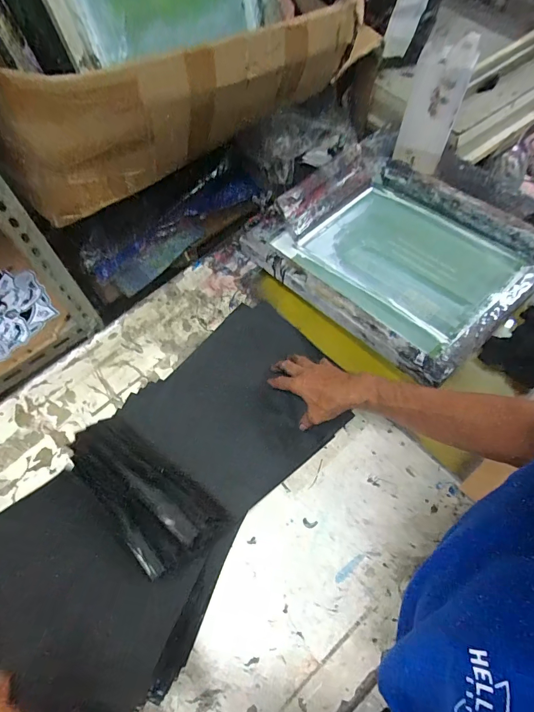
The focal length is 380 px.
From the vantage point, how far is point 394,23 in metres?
0.939

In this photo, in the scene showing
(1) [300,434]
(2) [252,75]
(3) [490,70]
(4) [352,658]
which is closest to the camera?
(4) [352,658]

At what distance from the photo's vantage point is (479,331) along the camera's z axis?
592mm

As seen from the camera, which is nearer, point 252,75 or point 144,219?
point 252,75

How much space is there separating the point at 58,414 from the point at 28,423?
0.165 feet

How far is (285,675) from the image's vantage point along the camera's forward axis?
0.447 metres

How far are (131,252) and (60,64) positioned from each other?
38.6 cm

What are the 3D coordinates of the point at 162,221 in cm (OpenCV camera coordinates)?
(-26.0, -32.5, 99.5)

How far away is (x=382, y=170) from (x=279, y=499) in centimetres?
68.1

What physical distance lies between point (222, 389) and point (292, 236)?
0.342 m

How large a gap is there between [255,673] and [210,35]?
1126 millimetres

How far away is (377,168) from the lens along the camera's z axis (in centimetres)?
82.8

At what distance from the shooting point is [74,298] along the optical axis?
0.673 metres

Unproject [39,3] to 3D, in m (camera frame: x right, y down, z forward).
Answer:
(-0.323, -0.491, 0.608)

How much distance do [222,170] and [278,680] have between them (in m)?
1.044

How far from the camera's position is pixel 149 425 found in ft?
1.992

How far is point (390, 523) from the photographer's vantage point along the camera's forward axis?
0.537 meters

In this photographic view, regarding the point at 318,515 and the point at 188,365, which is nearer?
the point at 318,515

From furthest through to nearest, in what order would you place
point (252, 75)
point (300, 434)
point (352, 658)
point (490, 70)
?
point (490, 70) > point (252, 75) > point (300, 434) > point (352, 658)

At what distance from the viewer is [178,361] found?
27.29 inches

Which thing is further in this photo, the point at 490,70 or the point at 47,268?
the point at 490,70

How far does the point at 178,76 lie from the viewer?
0.631 meters

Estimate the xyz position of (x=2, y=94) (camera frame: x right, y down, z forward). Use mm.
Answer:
(-346, -335, 545)
